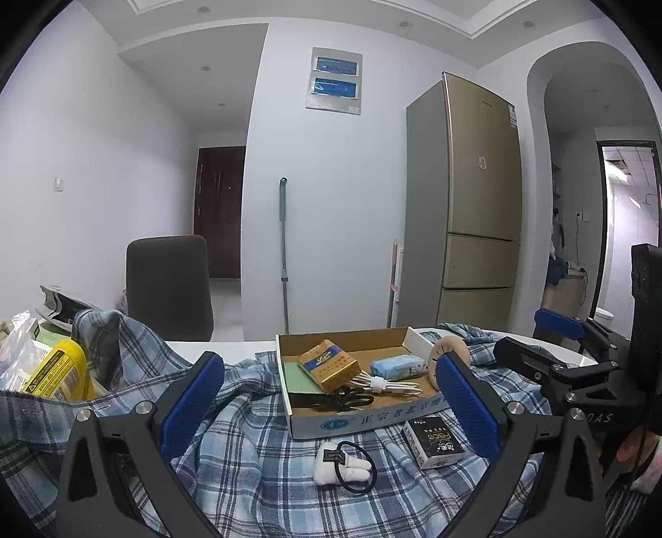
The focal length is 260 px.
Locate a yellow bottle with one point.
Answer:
(58,373)

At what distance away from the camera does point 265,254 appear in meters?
1.39

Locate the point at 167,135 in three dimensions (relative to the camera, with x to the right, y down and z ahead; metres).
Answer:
(-1.984, -1.747, 2.256)

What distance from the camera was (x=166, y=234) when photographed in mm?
2714

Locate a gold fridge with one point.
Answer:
(476, 207)

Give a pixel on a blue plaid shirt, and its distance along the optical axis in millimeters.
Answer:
[248,468], 174 millimeters

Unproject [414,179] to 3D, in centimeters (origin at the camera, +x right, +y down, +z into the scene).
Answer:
(47.9, -56.8, 131.9)

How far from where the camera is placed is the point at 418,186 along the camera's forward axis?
1286mm

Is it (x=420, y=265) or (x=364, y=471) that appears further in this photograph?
(x=420, y=265)

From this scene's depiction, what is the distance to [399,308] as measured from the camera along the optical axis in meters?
1.58

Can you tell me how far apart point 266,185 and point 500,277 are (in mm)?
1357

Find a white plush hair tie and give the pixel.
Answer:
(341, 468)

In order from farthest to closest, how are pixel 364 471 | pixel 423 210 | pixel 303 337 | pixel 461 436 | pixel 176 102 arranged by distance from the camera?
pixel 176 102
pixel 423 210
pixel 303 337
pixel 461 436
pixel 364 471

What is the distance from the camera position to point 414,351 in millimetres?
425

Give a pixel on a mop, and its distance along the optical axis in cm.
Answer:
[284,248], 138.5 cm

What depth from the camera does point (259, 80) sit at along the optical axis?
3.736ft

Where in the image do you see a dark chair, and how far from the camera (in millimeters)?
(170, 286), 853 millimeters

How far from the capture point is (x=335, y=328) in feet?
5.11

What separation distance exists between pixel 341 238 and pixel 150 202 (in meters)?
2.26

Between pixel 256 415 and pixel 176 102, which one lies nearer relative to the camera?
pixel 256 415

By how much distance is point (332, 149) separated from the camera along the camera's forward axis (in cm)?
132.9

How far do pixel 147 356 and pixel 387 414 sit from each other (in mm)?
273

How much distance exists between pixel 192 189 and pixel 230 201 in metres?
0.71
